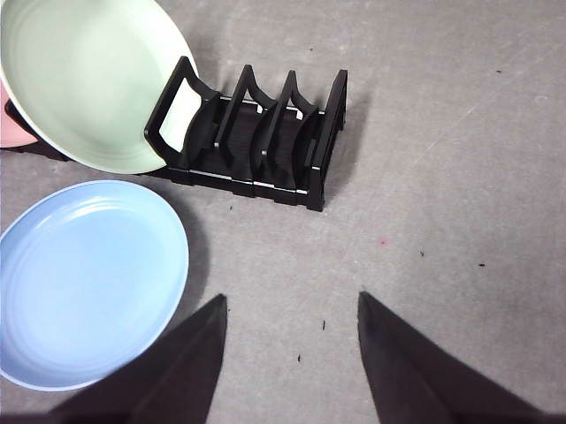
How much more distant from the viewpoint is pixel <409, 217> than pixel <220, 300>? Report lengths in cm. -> 28.1cm
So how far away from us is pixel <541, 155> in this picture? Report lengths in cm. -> 41.6cm
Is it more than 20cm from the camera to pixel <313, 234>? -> Yep
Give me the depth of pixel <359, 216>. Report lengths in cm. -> 40.1cm
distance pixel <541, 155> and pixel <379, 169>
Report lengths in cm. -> 16.6cm
